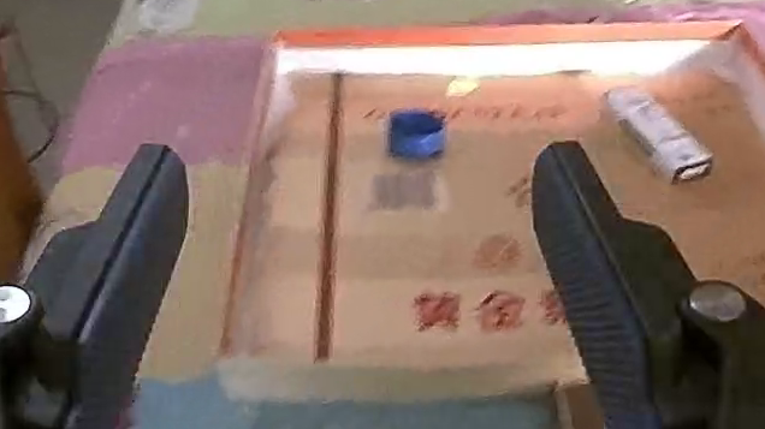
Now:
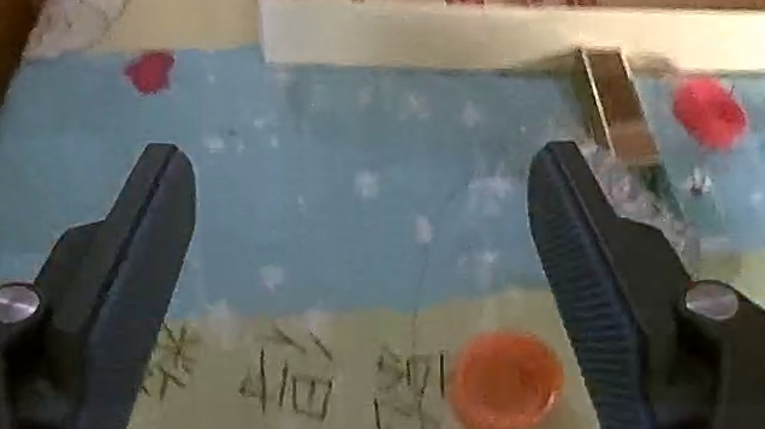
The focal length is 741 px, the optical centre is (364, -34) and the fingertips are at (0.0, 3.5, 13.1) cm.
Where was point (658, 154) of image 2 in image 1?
out of view
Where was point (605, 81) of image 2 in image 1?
[578, 419]
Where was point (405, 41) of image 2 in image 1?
[373, 383]
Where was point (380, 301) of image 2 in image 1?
out of view
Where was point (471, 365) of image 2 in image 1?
out of view
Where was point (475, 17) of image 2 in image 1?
[446, 351]
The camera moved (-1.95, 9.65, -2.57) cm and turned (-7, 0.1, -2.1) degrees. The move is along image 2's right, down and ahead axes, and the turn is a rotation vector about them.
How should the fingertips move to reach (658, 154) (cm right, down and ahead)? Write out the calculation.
Same point in image 1: out of view, so can't triangulate
Estimated depth ≈ 24.0 cm
Right of the camera ≈ 10.3 cm
Down from the camera ≈ 6.6 cm
Offset = (right, down, depth) - fingertips = (10.3, 6.6, 24.0) - (0.0, 3.5, 13.1) = (10.3, 3.1, 10.9) cm
Would closing now pinch that exact spot? no
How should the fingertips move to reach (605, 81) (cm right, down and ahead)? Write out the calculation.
Same point in image 1: (578, 419)
Lens distortion: too large to triangulate
Estimated depth ≈ 26.9 cm
Right of the camera ≈ 9.2 cm
Down from the camera ≈ 4.4 cm
Offset = (right, down, depth) - fingertips = (9.2, 4.4, 26.9) - (0.0, 3.5, 13.1) = (9.2, 0.9, 13.8) cm
Would closing now pinch that exact spot? no
